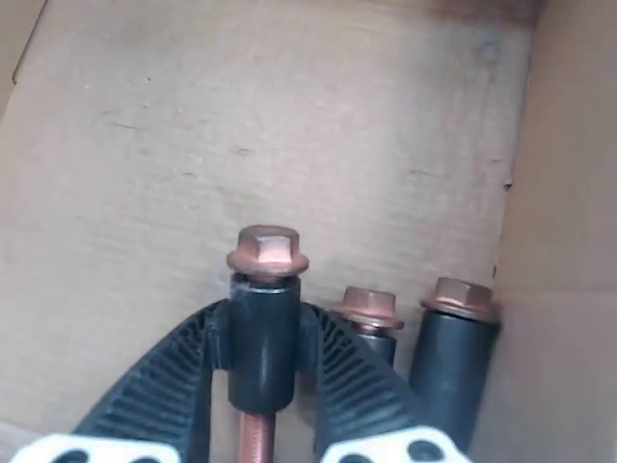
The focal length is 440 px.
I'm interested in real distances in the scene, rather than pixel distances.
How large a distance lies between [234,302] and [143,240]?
0.058 meters

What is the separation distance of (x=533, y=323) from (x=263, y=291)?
0.068 m

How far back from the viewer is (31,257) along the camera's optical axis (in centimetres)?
15.7

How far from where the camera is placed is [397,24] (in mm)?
156

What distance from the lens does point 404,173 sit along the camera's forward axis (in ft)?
0.487

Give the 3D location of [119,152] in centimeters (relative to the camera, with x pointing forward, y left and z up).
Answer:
(16.0, 6.6, 2.6)

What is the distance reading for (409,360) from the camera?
0.459 feet

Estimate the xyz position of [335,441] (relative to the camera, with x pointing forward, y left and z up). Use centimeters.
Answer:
(8.0, -0.6, -3.9)

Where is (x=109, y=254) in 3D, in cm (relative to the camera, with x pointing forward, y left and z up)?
(15.4, 6.7, -1.0)

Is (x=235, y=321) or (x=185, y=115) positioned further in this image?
(x=185, y=115)

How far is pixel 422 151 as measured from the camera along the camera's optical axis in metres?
0.149

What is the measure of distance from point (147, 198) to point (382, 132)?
0.281 feet

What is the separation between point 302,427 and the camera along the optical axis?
0.449 ft

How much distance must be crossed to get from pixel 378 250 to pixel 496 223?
39mm

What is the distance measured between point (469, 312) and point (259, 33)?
4.71 inches

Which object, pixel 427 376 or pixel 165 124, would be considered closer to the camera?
pixel 427 376

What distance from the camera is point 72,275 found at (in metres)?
0.154

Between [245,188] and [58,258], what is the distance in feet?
0.233

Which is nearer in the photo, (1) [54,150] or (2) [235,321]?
(2) [235,321]

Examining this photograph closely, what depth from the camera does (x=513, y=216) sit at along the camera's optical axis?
13.6cm

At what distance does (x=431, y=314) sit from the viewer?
0.421 feet
